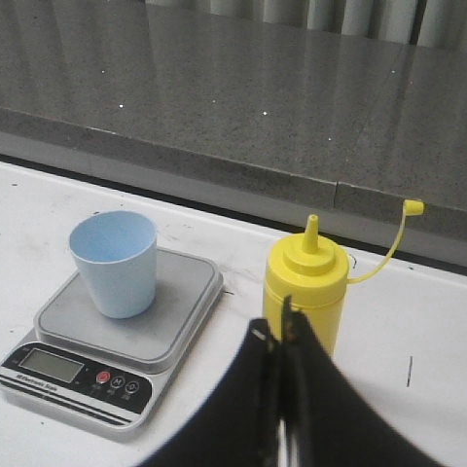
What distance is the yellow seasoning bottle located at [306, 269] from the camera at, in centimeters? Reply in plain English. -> In this image, the depth of the yellow seasoning bottle located at [306, 269] is roughly 34.3 centimeters.
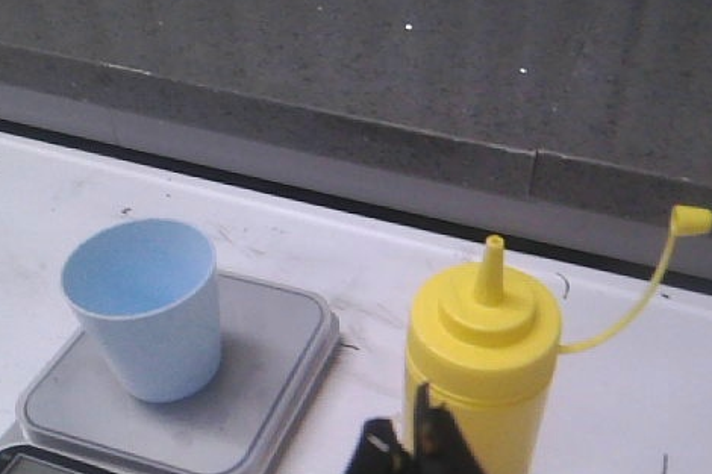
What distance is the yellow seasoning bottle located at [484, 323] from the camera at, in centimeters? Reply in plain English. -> In this image, the depth of the yellow seasoning bottle located at [484, 323] is roughly 28.6 centimeters.
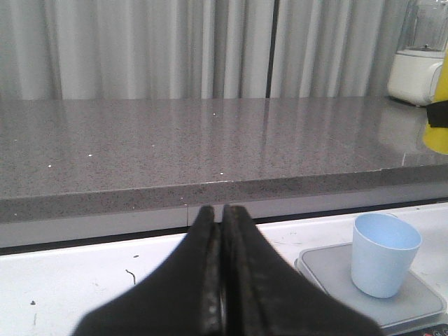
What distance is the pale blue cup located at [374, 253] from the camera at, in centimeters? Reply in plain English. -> In this image, the depth of the pale blue cup located at [374, 253] is roughly 39.9 centimeters.
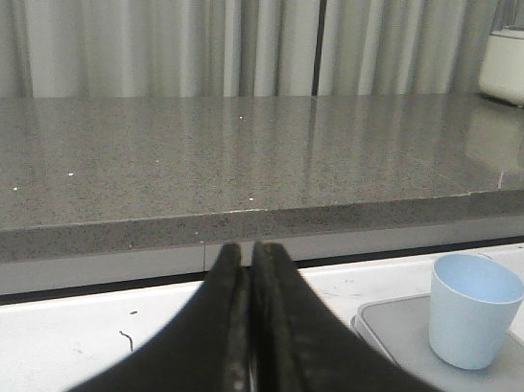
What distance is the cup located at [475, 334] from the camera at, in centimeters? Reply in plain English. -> In this image, the depth of the cup located at [475, 334] is roughly 40.4 centimeters.
